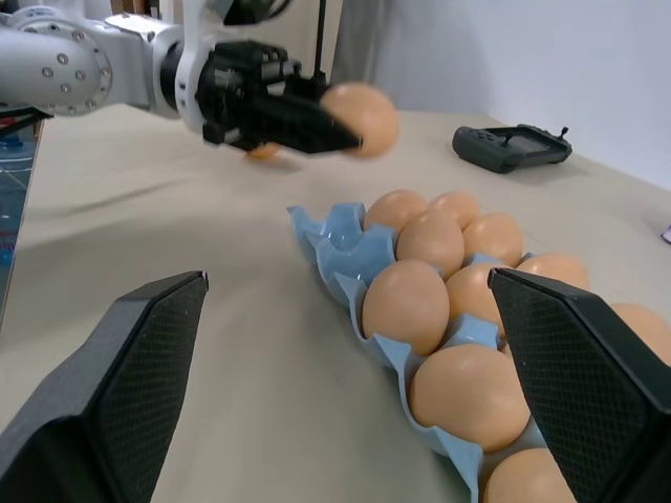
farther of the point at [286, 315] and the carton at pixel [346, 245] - The carton at pixel [346, 245]
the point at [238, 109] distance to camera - 238mm
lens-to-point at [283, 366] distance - 204mm
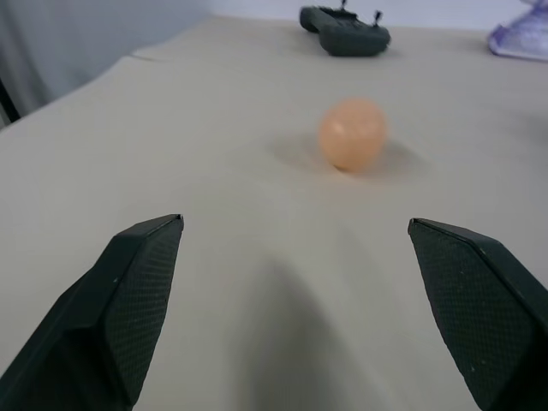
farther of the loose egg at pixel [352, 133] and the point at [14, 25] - The point at [14, 25]
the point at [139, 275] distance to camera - 71mm
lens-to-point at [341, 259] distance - 148mm
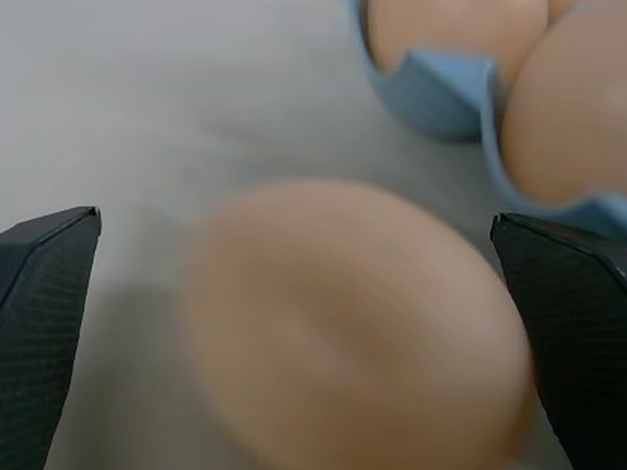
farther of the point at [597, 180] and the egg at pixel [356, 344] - The point at [597, 180]
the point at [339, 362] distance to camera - 71mm
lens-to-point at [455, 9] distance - 126mm
